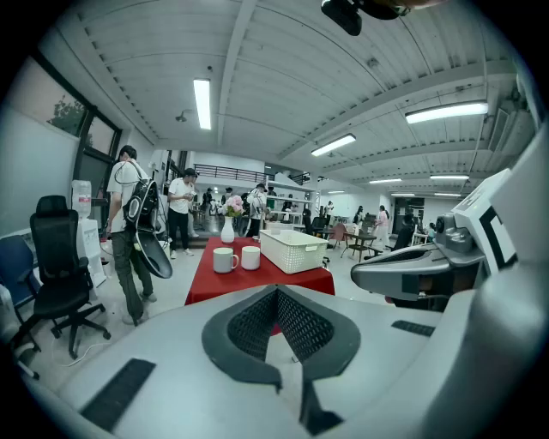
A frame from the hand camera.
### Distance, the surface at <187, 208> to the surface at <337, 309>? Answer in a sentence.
The actual distance between the surface at <187, 208> and the surface at <337, 309> is close to 113.1 inches.

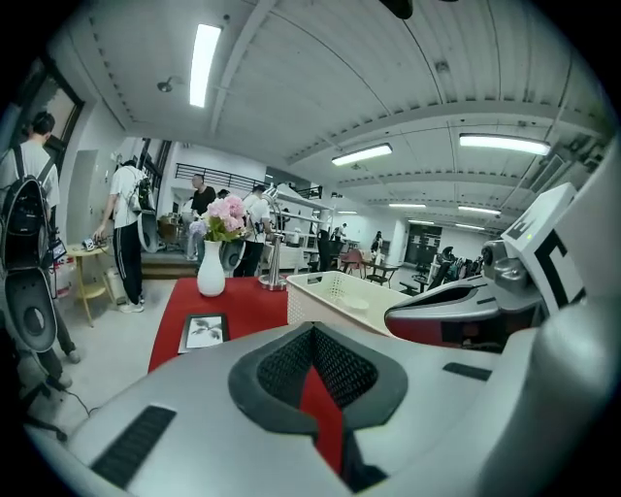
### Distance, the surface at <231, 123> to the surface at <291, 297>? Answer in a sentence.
The actual distance between the surface at <231, 123> and the surface at <291, 297> is close to 126.0 inches.

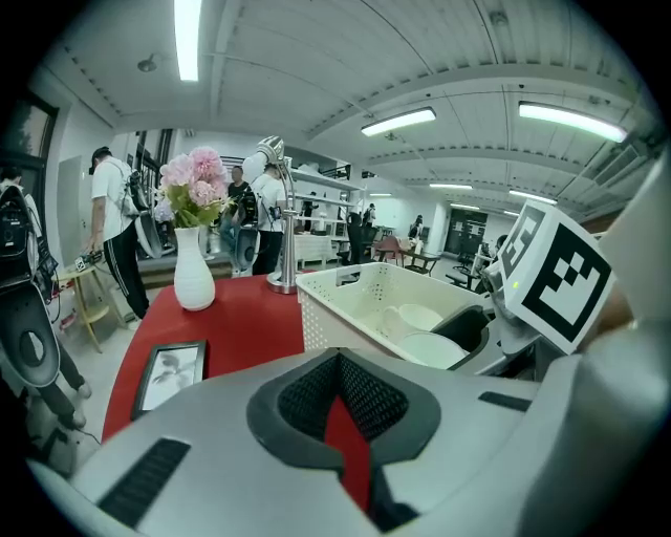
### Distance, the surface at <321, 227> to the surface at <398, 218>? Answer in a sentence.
The actual distance between the surface at <321, 227> and the surface at <398, 218> is close to 141.2 inches.

